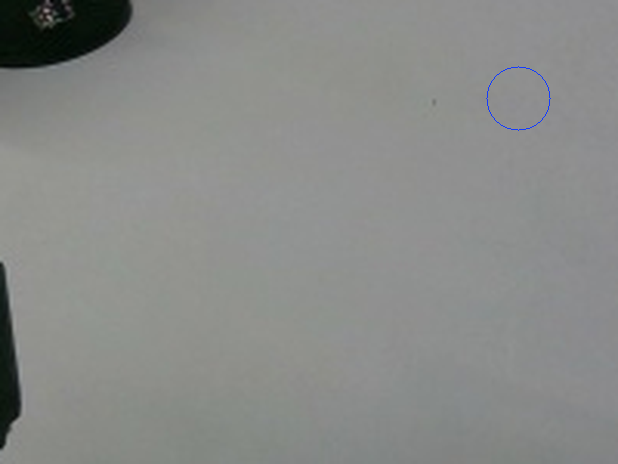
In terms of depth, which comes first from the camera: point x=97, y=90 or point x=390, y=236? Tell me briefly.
Comparing how far point x=97, y=90 and point x=390, y=236 are from the camera, the nearer is point x=390, y=236.

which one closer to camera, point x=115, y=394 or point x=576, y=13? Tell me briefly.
Depth-wise, of point x=115, y=394 and point x=576, y=13, the nearer is point x=115, y=394.

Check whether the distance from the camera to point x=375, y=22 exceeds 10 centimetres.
yes

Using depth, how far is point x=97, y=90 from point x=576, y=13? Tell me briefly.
From point x=97, y=90 to point x=576, y=13 it is 21.5 centimetres.

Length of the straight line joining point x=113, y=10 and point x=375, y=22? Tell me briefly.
As the crow flies, point x=113, y=10 to point x=375, y=22 is 12.0 centimetres.

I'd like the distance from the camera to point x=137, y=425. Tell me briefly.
Along the camera's viewing axis, point x=137, y=425 is 16.8 centimetres out.

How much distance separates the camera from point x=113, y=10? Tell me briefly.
The distance from the camera to point x=113, y=10 is 30.3 centimetres.

